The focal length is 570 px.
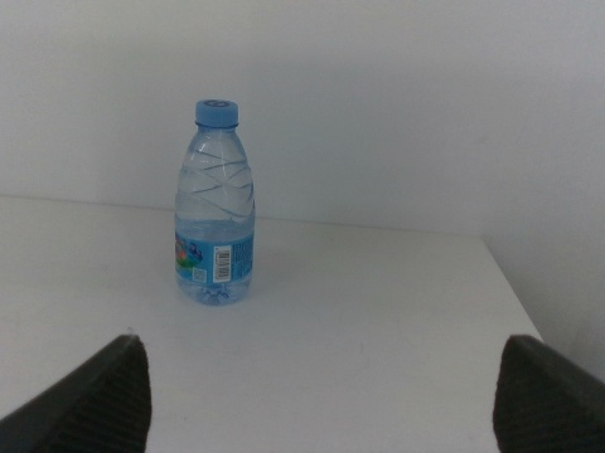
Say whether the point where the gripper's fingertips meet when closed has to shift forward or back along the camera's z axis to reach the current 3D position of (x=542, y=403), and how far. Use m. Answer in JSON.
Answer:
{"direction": "back", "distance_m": 0.020}

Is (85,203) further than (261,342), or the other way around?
(85,203)

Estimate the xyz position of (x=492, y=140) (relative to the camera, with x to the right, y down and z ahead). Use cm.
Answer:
(20.4, -9.3, 61.9)

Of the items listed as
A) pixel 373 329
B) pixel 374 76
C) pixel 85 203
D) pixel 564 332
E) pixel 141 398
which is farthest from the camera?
pixel 564 332

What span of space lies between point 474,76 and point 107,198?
42.3 cm

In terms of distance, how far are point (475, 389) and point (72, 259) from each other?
36.4 cm

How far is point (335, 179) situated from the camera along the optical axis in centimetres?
64.1

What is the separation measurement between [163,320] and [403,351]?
0.192 meters

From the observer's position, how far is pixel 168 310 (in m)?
0.464

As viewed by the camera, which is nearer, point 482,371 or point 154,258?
point 482,371

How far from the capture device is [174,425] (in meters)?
0.353

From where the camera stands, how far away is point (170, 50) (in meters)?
0.582

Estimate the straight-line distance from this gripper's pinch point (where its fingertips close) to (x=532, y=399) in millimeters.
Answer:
40

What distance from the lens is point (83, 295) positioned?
0.470m

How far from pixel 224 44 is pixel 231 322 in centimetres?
29.0

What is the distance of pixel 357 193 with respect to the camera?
64.8 cm

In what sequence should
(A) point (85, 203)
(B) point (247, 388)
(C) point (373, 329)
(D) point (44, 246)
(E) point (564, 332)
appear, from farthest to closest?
(E) point (564, 332) → (A) point (85, 203) → (D) point (44, 246) → (C) point (373, 329) → (B) point (247, 388)

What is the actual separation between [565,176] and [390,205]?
0.192 meters

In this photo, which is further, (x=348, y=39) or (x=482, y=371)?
(x=348, y=39)

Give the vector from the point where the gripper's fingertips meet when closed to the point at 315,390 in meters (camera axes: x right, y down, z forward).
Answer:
(0.004, 0.083, 0.280)

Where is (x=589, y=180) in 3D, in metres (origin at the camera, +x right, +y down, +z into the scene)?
(0.315, -0.051, 0.636)

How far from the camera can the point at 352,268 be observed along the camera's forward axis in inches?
22.31

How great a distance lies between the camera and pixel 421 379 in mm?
424

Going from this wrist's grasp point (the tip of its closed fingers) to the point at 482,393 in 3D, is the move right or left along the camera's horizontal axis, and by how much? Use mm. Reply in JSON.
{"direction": "right", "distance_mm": 126}

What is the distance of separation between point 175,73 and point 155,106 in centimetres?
4.2

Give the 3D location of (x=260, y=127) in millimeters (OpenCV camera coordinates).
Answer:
(-46, -107, 616)

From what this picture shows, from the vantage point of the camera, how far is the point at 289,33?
1.881 ft
